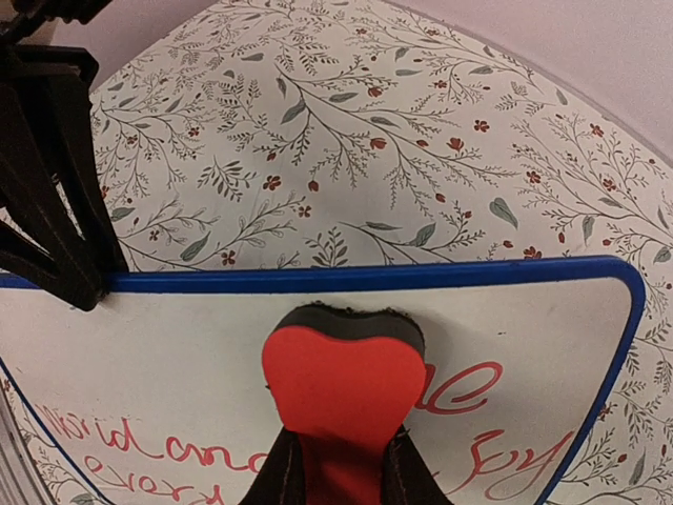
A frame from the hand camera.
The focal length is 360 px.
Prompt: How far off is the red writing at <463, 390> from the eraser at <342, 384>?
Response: 49 mm.

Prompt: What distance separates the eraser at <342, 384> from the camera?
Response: 77 mm.

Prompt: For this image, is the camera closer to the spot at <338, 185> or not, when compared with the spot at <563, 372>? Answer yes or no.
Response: No.

